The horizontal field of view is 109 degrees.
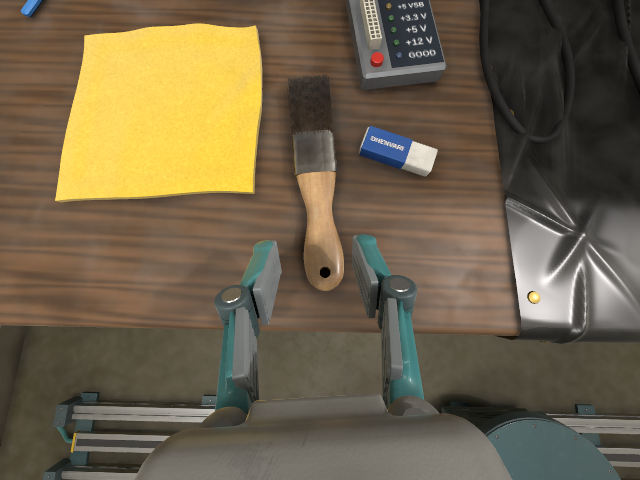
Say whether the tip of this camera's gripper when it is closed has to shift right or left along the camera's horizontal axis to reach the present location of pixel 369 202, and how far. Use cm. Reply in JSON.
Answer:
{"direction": "right", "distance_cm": 4.5}

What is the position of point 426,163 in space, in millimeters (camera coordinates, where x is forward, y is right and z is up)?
(189, 87, 63)

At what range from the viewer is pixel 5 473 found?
2.663ft

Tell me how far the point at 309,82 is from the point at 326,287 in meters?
0.178

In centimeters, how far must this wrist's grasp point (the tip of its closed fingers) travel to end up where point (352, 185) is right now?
9.5

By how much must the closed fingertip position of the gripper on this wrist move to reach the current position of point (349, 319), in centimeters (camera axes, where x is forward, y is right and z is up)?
(4.6, 2.5, -4.7)

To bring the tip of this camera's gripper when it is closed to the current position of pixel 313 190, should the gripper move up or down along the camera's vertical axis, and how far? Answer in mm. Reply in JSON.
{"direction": "up", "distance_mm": 55}

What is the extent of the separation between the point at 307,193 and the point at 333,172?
2.8 centimetres

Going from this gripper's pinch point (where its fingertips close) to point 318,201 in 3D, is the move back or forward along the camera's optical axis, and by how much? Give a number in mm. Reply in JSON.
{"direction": "forward", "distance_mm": 47}

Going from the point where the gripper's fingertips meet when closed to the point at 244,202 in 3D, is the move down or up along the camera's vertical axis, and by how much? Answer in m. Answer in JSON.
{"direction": "up", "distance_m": 0.048}

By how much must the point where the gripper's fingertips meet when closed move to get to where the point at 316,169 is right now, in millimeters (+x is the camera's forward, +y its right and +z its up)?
(52, -1, 73)

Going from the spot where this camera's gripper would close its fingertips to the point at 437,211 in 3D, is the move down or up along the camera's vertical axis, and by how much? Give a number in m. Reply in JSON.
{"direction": "up", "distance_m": 0.040}

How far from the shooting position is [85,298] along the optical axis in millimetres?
186

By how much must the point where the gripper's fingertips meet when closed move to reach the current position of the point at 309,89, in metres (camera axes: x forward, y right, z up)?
(0.068, -0.007, 0.149)

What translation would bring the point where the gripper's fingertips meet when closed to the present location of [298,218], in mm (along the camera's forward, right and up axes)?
(60, -16, 34)

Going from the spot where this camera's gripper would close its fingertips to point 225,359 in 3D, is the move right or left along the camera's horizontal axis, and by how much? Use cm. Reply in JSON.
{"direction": "left", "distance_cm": 3.1}

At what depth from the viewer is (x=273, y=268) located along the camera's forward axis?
12.9 cm

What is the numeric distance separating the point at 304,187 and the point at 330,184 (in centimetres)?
2.1

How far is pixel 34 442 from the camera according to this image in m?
0.827

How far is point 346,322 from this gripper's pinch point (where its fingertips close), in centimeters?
7.1
